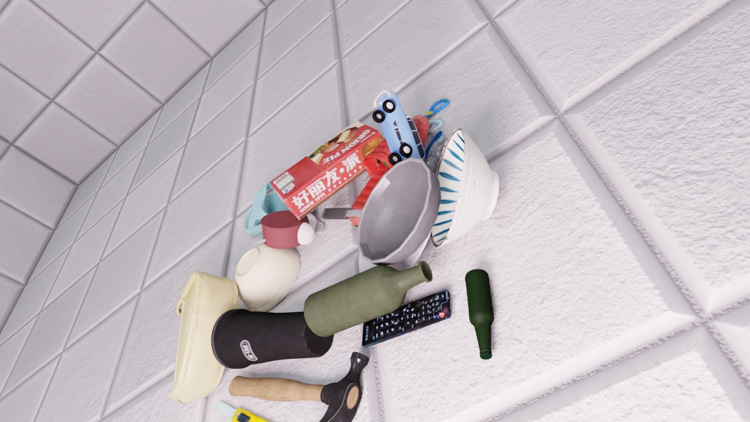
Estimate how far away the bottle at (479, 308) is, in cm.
69.3
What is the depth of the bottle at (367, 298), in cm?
80.0
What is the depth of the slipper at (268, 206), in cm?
123.3
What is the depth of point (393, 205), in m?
0.895
